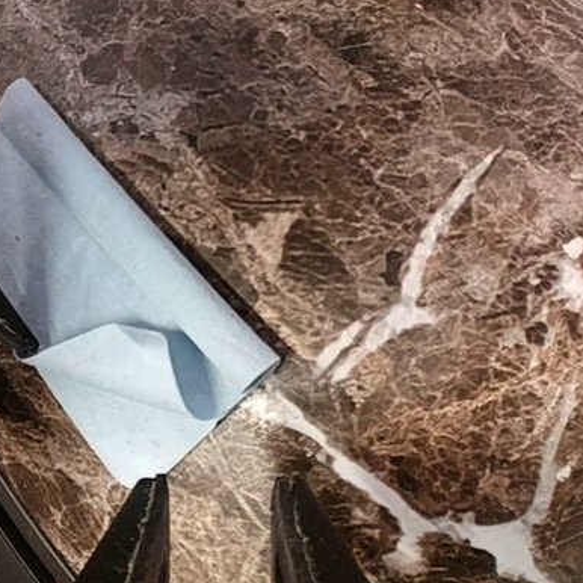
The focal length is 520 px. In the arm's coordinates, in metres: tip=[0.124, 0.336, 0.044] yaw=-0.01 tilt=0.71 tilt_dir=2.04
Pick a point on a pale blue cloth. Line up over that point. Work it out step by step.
Pale blue cloth: pixel (147, 360)
Going straight down, the gripper lands at: (271, 457)
Error right in the picture ≈ -0.031 m
Error up in the picture ≈ 0.026 m
Picture right, in the arm's axes = (cos(yaw), sin(yaw)) = (cos(-0.01), sin(-0.01)) = (1.000, -0.010)
Picture up, in the arm's axes = (-sin(yaw), cos(yaw)) = (0.010, 1.000)
Move = error right * picture right + error up * picture up = -0.031 * (1.000, -0.010) + 0.026 * (0.010, 1.000) = (-0.031, 0.026) m
New position = tip + move = (0.124, 0.336) + (-0.031, 0.026) = (0.093, 0.362) m
Length of the move = sqrt((-0.031)^2 + 0.026^2) = 0.040 m
Lined up before the move (within 0.02 m)? 0.040 >= 0.02, so no
